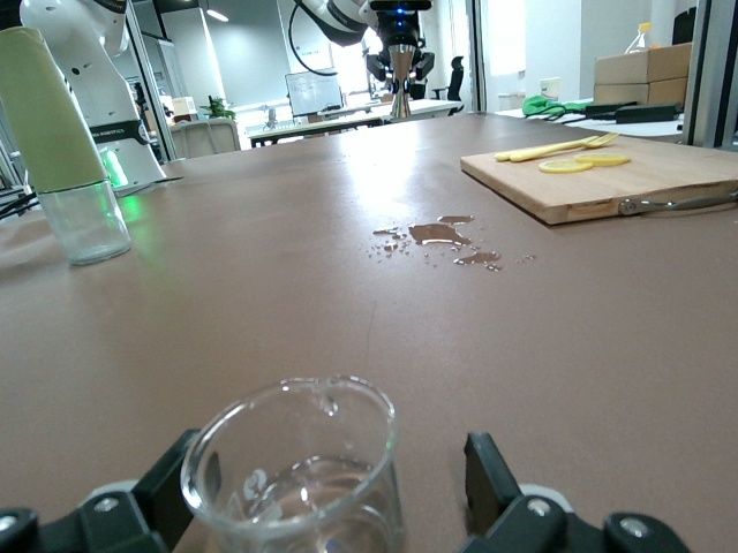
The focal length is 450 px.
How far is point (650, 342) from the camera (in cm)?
21.1
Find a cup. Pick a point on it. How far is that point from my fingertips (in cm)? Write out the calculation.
Where the fingertips would meet: pixel (342, 440), depth ≈ 16.4 cm
Cup: pixel (288, 472), depth ≈ 16.2 cm
Ahead = object depth - fingertip depth = 16.2 - 16.4 = -0.2 cm
Right of the fingertips ≈ -2.0 cm
Down from the fingertips ≈ 1.1 cm
Total distance = √(ahead² + right² + down²) = √((-0.2)² + (-2.0)² + 1.1²) = 2.3 cm
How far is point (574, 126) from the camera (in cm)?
95.6
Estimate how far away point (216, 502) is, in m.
0.141
